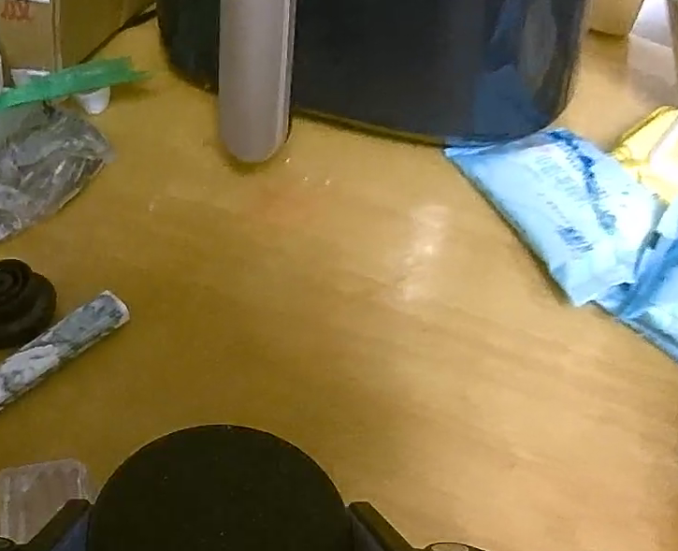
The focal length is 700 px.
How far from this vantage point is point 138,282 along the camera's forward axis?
0.306 metres

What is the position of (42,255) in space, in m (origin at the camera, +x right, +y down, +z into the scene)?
(-0.141, -0.011, 0.315)

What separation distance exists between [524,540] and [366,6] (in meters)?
0.250

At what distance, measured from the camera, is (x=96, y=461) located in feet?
0.790

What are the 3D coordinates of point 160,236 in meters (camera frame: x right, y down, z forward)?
(-0.084, -0.019, 0.327)

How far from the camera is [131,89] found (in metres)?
0.422

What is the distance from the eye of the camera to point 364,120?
38.0 centimetres

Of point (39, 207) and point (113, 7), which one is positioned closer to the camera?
point (39, 207)

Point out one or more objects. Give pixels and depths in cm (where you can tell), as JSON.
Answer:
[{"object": "round black cylindrical container", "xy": [216, 546], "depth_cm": 11.9}, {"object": "marbled grey-white bar", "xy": [6, 397], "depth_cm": 24.9}, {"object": "small black ribbed knob", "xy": [10, 298], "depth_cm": 26.7}, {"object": "clear flat rectangular plastic case", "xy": [38, 495]}, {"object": "yellow wooden table", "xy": [370, 336], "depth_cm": 29.2}]

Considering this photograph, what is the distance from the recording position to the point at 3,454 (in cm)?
23.9

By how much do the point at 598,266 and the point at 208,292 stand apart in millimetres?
175

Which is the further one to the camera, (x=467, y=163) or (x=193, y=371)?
(x=467, y=163)

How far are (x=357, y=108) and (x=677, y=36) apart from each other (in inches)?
8.33

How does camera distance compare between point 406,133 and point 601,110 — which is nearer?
point 406,133

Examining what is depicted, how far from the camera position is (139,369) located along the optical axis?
0.273 m

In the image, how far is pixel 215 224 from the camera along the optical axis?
1.097ft

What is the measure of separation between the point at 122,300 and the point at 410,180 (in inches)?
6.35

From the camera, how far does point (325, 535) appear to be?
4.90 inches
